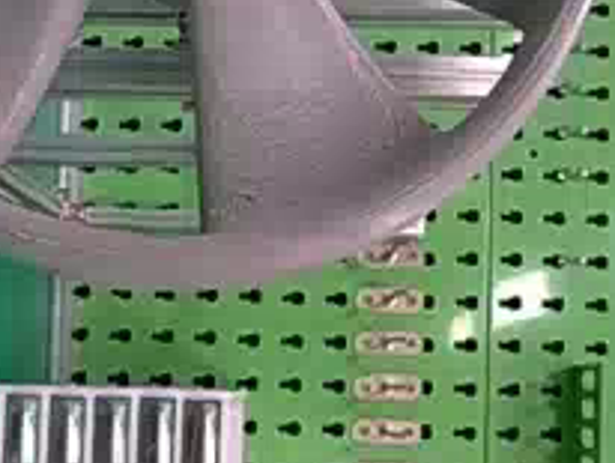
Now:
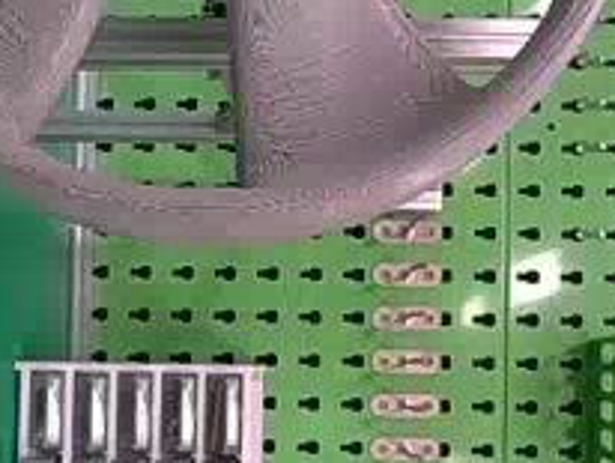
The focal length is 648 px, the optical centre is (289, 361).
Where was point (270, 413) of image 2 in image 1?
[250, 438]
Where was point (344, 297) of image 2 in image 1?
[326, 321]
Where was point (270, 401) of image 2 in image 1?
[250, 425]
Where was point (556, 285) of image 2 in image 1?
[538, 311]
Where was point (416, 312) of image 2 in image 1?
[398, 336]
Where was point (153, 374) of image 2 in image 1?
[131, 399]
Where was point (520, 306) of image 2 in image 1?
[502, 332]
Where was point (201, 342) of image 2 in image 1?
[182, 363]
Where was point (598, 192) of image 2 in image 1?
[579, 220]
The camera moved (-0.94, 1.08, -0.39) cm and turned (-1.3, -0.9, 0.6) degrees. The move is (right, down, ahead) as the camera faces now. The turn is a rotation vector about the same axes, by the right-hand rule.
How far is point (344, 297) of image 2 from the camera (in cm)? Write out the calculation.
Match in image 1: (326, 321)
Lens distortion: small
Corrected for the turn = (326, 321) rotated by (1.3, 0.9, -0.6) degrees = (336, 306)
Parallax in y = 306 - 297 = 9 px, too small to triangulate
Depth by eye: about 74.7 cm
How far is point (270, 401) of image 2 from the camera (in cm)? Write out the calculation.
Match in image 1: (250, 425)
Lens distortion: small
Corrected for the turn = (250, 425) rotated by (1.3, 0.9, -0.6) degrees = (261, 410)
Parallax in x = 261 - 270 = -9 px, too small to triangulate
Depth by eye: about 75.8 cm
